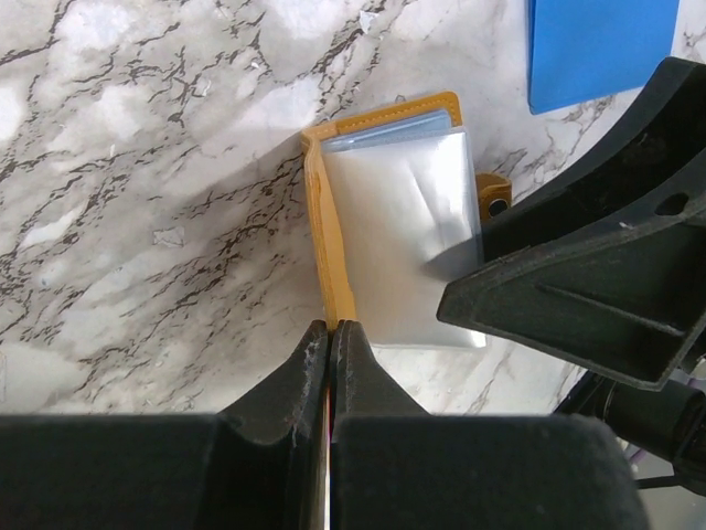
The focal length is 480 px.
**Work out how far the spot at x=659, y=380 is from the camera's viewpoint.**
approximately 15.9 cm

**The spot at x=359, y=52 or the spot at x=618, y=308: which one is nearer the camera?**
the spot at x=618, y=308

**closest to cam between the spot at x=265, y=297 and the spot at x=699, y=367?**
the spot at x=699, y=367

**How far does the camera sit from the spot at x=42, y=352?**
approximately 16.1 cm

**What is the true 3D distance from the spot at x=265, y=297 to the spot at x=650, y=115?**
approximately 16.6 cm

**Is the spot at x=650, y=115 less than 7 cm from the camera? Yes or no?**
no

